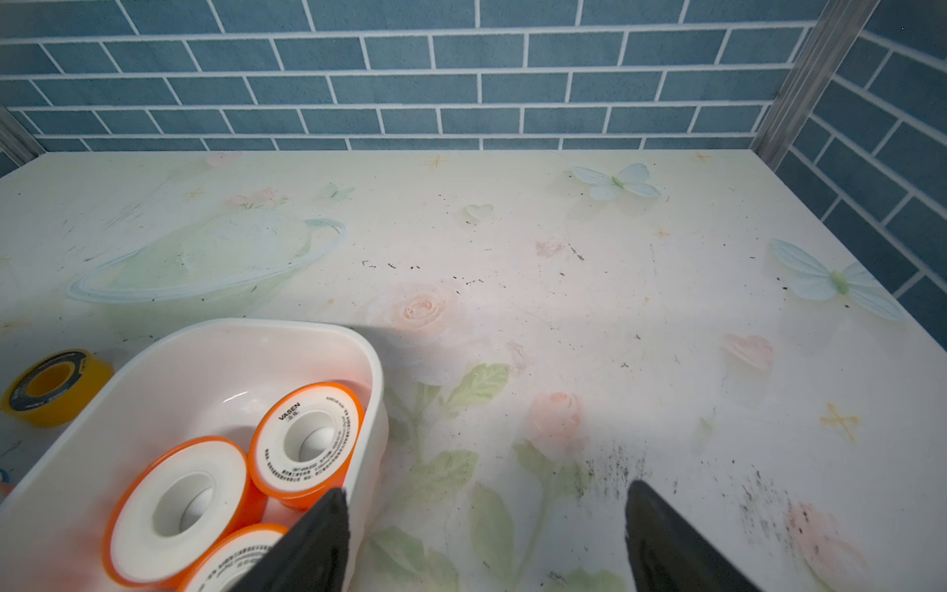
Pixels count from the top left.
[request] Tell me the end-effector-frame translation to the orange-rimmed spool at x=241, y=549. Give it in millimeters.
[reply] Should be 124 mm left, 94 mm down and 38 mm forward.
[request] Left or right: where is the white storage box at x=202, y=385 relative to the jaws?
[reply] Left!
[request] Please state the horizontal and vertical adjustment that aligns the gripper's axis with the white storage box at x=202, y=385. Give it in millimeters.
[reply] In the gripper's frame, pointing the fingers straight at the white storage box at x=202, y=385 calls for a shift of 204 mm left and 69 mm down.
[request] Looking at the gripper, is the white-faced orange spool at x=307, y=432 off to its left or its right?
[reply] Hmm, left.
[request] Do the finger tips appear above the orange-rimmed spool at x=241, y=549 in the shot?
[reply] Yes.
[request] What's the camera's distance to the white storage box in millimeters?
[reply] About 244 mm.
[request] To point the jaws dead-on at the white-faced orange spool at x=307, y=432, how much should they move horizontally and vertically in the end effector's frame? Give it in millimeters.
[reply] To line the gripper up with the white-faced orange spool at x=307, y=432 in its own frame, it should move 118 mm left and 86 mm down.
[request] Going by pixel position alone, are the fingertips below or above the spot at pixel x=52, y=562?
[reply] The fingertips appear above the spot at pixel x=52, y=562 in the camera image.
